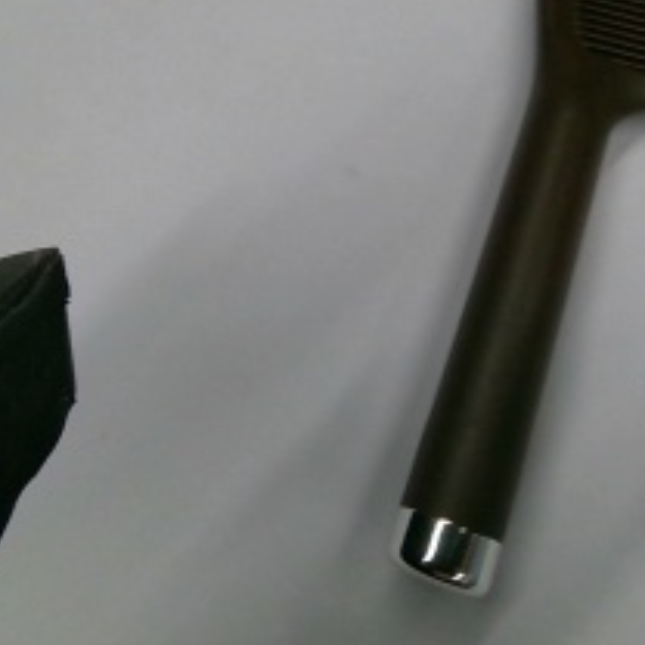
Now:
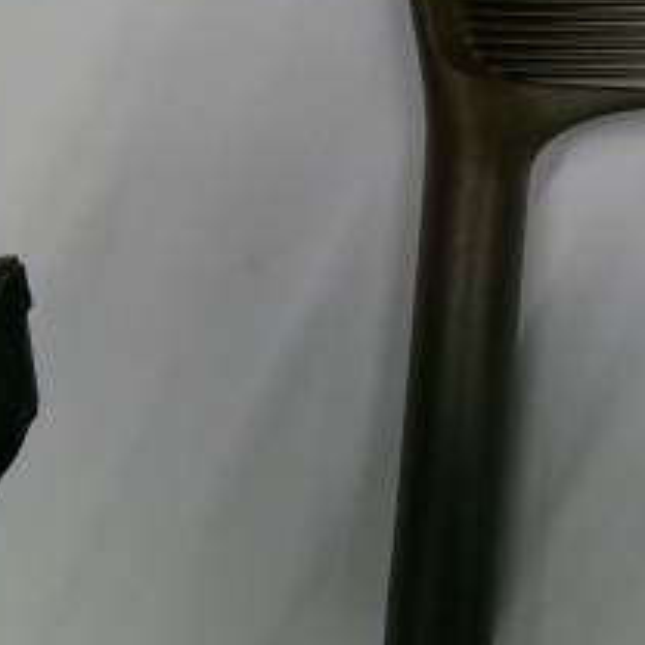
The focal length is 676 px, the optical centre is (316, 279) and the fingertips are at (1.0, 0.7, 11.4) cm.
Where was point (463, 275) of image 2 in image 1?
[541, 207]
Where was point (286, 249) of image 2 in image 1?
[383, 165]
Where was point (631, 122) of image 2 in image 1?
out of view
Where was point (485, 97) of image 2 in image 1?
[583, 65]
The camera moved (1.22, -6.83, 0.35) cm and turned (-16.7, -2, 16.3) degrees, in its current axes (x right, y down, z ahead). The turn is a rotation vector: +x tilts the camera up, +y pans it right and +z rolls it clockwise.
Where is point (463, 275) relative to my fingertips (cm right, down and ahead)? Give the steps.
In image 1: (541, 207)
Lens distortion: small
Corrected for the turn = (541, 207) rotated by (16.7, 2, -16.3) degrees = (527, -78)
Disparity in y = -78 − 275 = -353 px
Pixels from centre = -78 − 279 = -357 px
Depth = (focal length × move down − pixels from centre × move ahead) ÷ disparity = (676 × (-6.83) − (-357) × 0.35) ÷ (-353) = (-4617.08 − (-124.95)) ÷ (-353) = -4492.13 ÷ (-353) = 12.7 cm
Right of the camera = (x − centre x) × depth ÷ focal length = (463 − 316) × 12.7 ÷ 676 = 2.8 cm
Down from the camera = (y − centre y) × depth ÷ focal length = (275 − 279) × 12.7 ÷ 676 = -0.1 cm
From the fingertips = (right, down, depth) − fingertips = (2.8, -0.1, 12.7) − (1.0, 0.7, 11.4) = (1.8, -0.8, 1.3) cm
Between the fingers? no
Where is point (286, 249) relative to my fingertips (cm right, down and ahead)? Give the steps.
In image 1: (383, 165)
Lens distortion: small
Corrected for the turn = (383, 165) rotated by (16.7, 2, -16.3) degrees = (346, -73)
Disparity in y = -73 − 249 = -322 px
Pixels from centre = -73 − 279 = -352 px
Depth = (focal length × move down − pixels from centre × move ahead) ÷ disparity = (676 × (-6.83) − (-352) × 0.35) ÷ (-322) = (-4617.08 − (-123.2)) ÷ (-322) = -4493.88 ÷ (-322) = 14.0 cm
Right of the camera = (x − centre x) × depth ÷ focal length = (286 − 316) × 14.0 ÷ 676 = -0.6 cm
Down from the camera = (y − centre y) × depth ÷ focal length = (249 − 279) × 14.0 ÷ 676 = -0.6 cm
From the fingertips = (right, down, depth) − fingertips = (-0.6, -0.6, 14.0) − (1.0, 0.7, 11.4) = (-1.6, -1.3, 2.6) cm
Between the fingers? no
